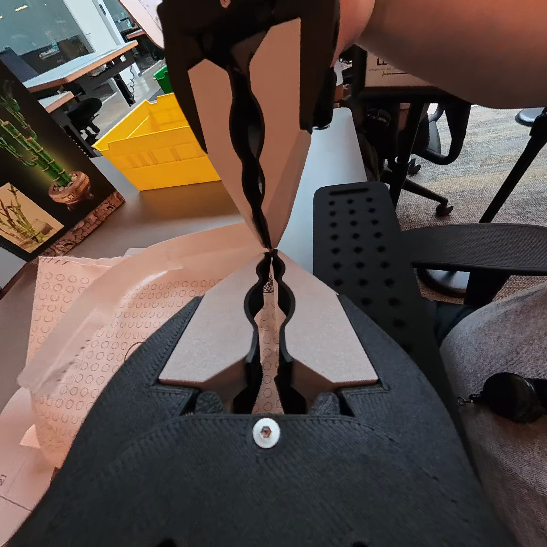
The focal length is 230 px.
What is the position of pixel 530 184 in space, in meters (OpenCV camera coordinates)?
(1.300, -0.450, 1.160)

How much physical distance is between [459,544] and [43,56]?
6476 millimetres

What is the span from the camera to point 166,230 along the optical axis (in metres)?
0.384

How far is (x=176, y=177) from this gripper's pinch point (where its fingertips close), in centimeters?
38.7

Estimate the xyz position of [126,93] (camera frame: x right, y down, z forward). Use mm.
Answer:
(-1600, -1962, 2495)

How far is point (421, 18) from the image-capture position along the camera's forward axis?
0.517 ft

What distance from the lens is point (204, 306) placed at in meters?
0.090

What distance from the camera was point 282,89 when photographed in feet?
0.347

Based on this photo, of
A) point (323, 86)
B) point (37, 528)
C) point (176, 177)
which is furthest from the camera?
point (176, 177)

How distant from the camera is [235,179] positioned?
0.425ft

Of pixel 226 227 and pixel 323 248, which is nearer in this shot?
pixel 226 227

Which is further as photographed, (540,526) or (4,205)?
(4,205)

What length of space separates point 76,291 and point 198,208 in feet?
0.802

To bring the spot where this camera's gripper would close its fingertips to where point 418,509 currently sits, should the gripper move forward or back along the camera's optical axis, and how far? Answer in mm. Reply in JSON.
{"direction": "back", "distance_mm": 113}

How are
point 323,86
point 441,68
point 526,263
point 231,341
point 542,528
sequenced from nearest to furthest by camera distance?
point 231,341, point 323,86, point 542,528, point 441,68, point 526,263

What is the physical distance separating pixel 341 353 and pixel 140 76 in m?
6.872

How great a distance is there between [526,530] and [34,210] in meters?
0.620

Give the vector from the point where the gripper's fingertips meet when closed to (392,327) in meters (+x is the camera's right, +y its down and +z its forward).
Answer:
(0.102, 0.061, 0.043)

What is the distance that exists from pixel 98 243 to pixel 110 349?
1.003ft

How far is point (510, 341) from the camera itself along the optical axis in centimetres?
18.8

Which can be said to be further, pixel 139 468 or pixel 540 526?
pixel 540 526

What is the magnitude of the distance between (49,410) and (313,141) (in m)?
0.523

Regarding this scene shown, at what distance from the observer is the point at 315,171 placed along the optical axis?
39.2 cm

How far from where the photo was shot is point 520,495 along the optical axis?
140 mm

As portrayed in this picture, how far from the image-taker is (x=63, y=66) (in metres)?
2.153

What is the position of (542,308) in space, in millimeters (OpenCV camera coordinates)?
(224, 29, 191)

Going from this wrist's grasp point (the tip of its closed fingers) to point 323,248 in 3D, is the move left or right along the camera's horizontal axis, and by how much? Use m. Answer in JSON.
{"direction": "right", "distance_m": 0.058}
